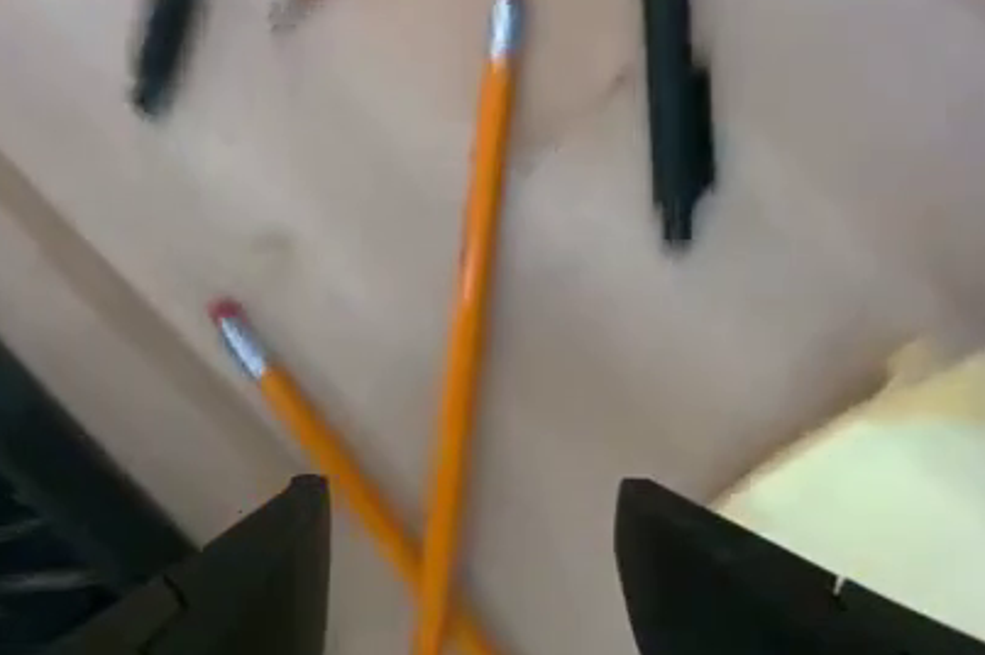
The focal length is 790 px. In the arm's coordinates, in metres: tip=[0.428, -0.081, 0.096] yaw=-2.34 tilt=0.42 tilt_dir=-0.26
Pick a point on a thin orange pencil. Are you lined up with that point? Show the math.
Thin orange pencil: pixel (455, 426)
Spot straight below the gripper: (526, 453)
Gap right in the picture ~ -0.018 m
Gap up in the picture ~ 0.007 m
Picture right, in the arm's axes = (cos(yaw), sin(yaw)) = (cos(-2.34), sin(-2.34)) = (-0.696, -0.718)
Picture up, in the arm's axes = (-sin(yaw), cos(yaw)) = (0.718, -0.696)
Move = gap right * picture right + gap up * picture up = -0.018 * (-0.696, -0.718) + 0.007 * (0.718, -0.696) = (0.018, 0.008) m
New position = tip + move = (0.428, -0.081) + (0.018, 0.008) = (0.446, -0.073) m
Length of the move = sqrt(0.018**2 + 0.008**2) = 0.01970 m
Lined up (within 0.02 m)? 0.01970 < 0.02, so yes
